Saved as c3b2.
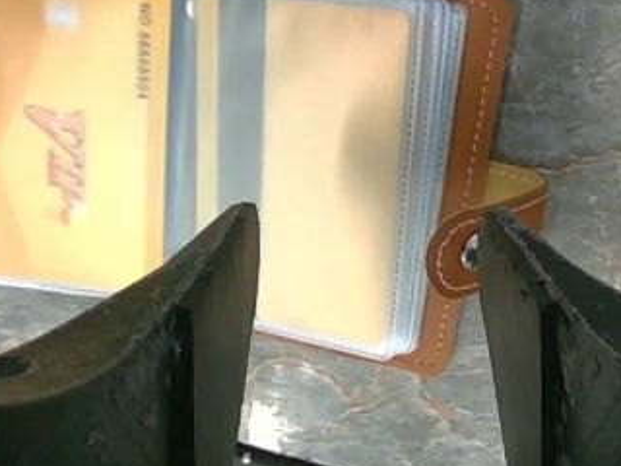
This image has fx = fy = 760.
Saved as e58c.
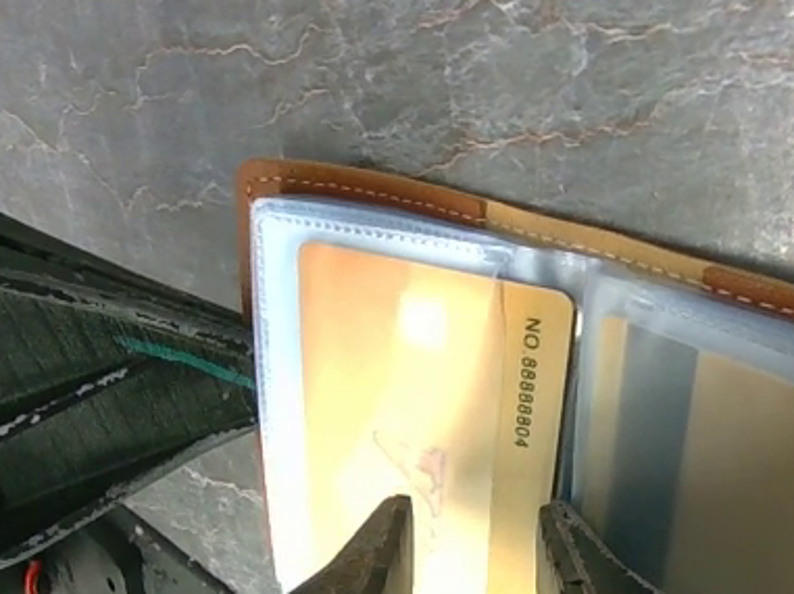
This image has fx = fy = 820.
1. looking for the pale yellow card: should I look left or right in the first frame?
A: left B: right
A
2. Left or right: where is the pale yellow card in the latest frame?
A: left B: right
B
